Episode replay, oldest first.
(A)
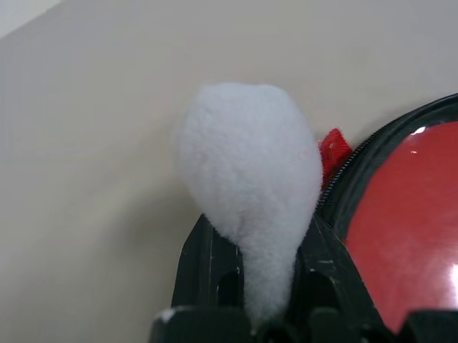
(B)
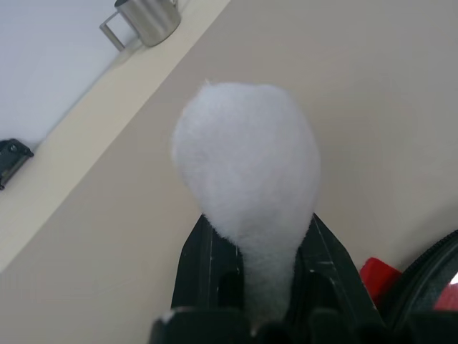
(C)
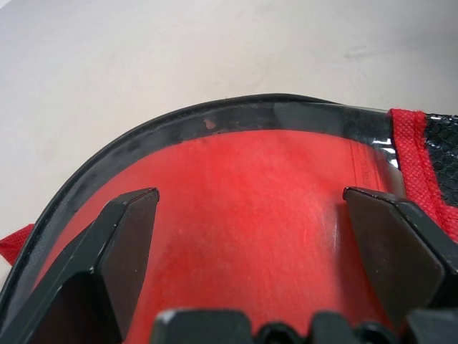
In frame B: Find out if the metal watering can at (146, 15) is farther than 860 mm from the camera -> Nope.
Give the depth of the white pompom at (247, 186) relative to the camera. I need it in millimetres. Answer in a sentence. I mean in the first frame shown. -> The range from the camera to the white pompom at (247, 186) is 60 mm.
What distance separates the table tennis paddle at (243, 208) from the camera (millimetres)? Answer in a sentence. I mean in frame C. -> The table tennis paddle at (243, 208) appears at a camera distance of 114 mm.
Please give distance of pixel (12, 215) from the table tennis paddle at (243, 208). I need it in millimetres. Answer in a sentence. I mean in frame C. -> The table tennis paddle at (243, 208) lies at a distance from pixel (12, 215) of about 132 mm.
